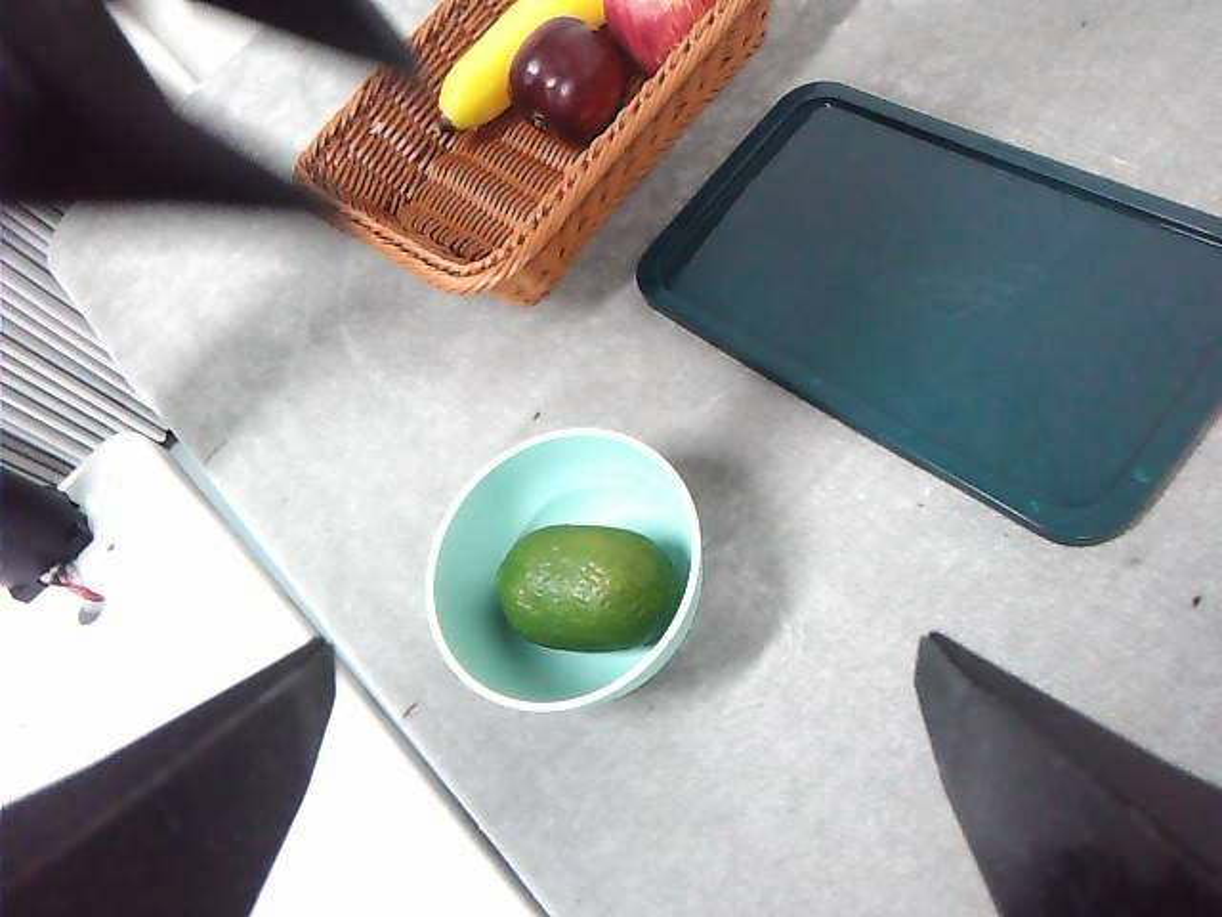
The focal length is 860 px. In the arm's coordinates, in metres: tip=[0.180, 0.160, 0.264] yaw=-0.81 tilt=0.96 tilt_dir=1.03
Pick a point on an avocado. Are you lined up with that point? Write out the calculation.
Avocado: at (589, 587)
Where the gripper would land if it went straight down: (855, 854)
Error right in the image: about -0.085 m
Error up in the image: about 0.092 m
Image right, in the arm's axes = (cos(yaw), sin(yaw)) = (cos(-0.81), sin(-0.81)) = (0.689, -0.724)
Image up, in the arm's axes = (-sin(yaw), cos(yaw)) = (0.724, 0.689)
Move = error right * image right + error up * image up = -0.085 * (0.689, -0.724) + 0.092 * (0.724, 0.689) = (0.008, 0.125) m
Target = tip + move = (0.180, 0.160) + (0.008, 0.125) = (0.188, 0.285) m
Length of the move = sqrt(0.008^2 + 0.125^2) = 0.125 m
Lined up (within 0.02 m)? 0.125 >= 0.02, so no
